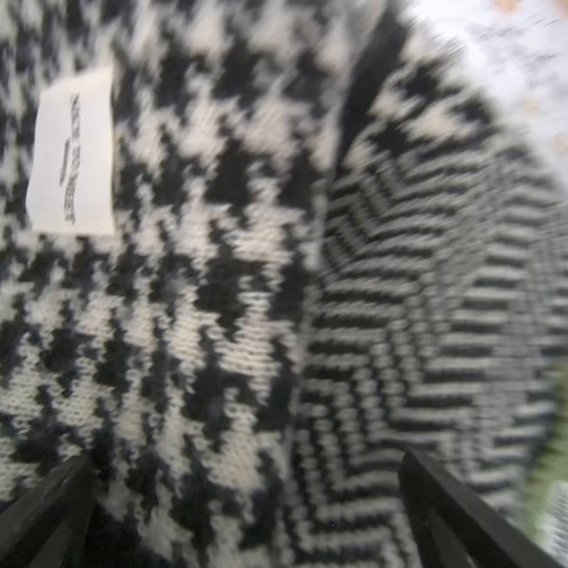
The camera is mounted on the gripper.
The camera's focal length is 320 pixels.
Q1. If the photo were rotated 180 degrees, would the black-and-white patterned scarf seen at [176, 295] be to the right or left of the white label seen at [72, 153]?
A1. left

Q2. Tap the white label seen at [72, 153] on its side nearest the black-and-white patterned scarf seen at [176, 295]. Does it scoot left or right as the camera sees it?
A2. left

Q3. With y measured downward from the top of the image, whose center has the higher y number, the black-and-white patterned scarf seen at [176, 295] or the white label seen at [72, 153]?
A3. the black-and-white patterned scarf

